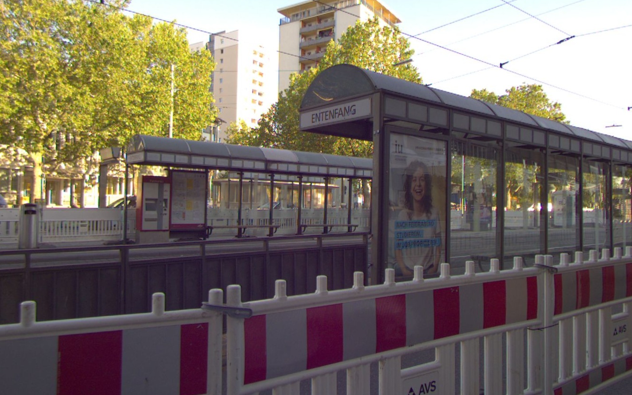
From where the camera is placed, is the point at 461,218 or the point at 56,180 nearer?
the point at 461,218

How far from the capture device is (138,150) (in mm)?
12374

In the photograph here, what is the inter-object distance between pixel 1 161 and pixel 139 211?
31768 mm

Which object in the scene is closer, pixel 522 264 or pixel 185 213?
pixel 522 264

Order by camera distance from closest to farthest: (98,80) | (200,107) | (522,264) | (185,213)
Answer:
(522,264) → (185,213) → (98,80) → (200,107)

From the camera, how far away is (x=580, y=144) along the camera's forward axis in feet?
30.4

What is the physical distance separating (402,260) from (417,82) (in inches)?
95.8

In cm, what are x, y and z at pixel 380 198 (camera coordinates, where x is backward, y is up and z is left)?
(-572, -1, -79)

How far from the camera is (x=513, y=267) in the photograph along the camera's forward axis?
9723 mm

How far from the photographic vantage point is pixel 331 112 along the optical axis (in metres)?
6.33

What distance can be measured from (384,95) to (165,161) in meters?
10.1

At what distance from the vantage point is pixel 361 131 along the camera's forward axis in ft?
25.4

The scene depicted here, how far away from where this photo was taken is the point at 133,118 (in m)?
31.7

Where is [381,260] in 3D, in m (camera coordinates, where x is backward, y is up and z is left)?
(-5.70, -0.74, -0.79)

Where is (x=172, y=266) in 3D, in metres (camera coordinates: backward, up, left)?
(-9.79, -1.42, 3.07)

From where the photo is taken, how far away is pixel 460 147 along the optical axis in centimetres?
959

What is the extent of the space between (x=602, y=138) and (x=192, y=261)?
9.33 meters

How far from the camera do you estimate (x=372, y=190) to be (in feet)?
18.7

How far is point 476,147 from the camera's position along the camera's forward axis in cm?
961

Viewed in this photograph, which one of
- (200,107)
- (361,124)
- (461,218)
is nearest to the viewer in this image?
(361,124)

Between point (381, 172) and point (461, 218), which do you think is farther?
point (461, 218)

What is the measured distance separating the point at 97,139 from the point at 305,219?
65.9 feet

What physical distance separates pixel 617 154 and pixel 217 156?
32.9 ft
